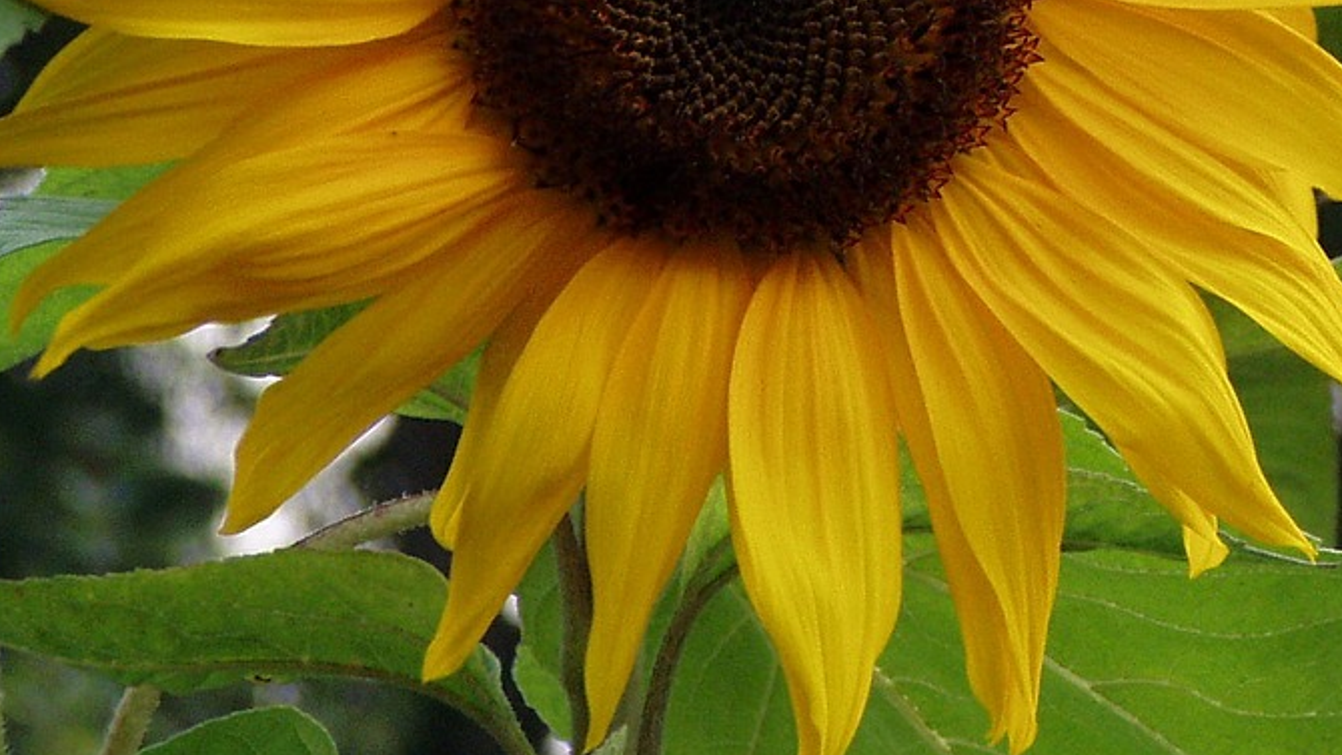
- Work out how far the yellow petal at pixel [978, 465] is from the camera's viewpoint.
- 0.573 m
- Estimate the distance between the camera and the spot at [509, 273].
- 0.581 m
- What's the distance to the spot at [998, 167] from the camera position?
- 0.604 m
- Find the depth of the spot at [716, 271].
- 0.588 m
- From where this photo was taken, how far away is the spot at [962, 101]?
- 0.608 m
